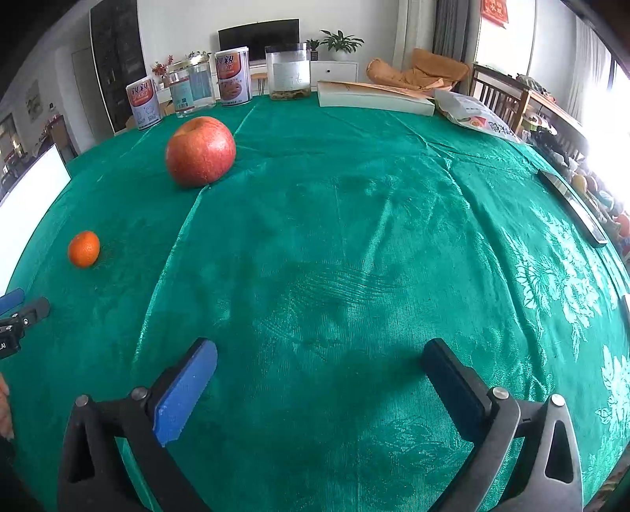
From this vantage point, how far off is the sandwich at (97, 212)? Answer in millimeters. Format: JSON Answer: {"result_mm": null}
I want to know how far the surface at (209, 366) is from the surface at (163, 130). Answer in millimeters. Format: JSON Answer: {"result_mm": 448}
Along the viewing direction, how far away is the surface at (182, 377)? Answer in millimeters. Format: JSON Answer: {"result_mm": 75}
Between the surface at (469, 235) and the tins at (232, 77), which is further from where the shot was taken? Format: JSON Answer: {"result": "tins at (232, 77)"}
